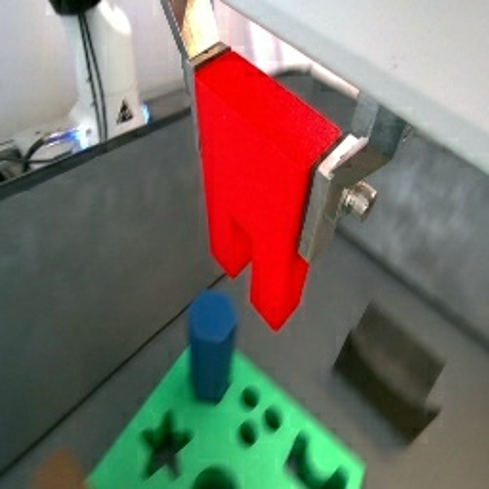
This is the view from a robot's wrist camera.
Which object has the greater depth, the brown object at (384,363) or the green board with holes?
the brown object
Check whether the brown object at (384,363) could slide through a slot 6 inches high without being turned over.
yep
